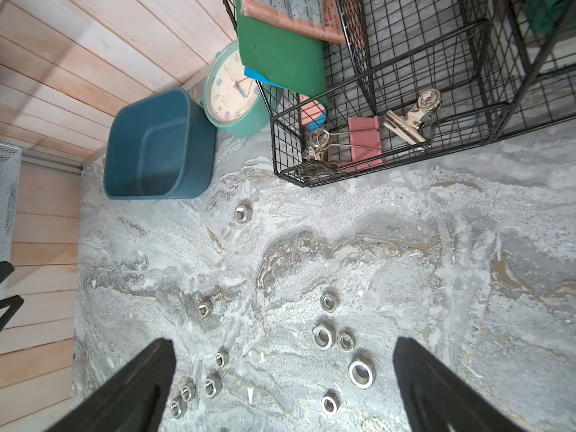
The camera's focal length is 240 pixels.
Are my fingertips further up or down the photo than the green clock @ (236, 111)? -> down
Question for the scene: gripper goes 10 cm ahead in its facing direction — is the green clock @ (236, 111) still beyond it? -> yes
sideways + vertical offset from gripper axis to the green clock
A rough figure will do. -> left by 8 cm / up by 5 cm
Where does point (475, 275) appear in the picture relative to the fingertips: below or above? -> above
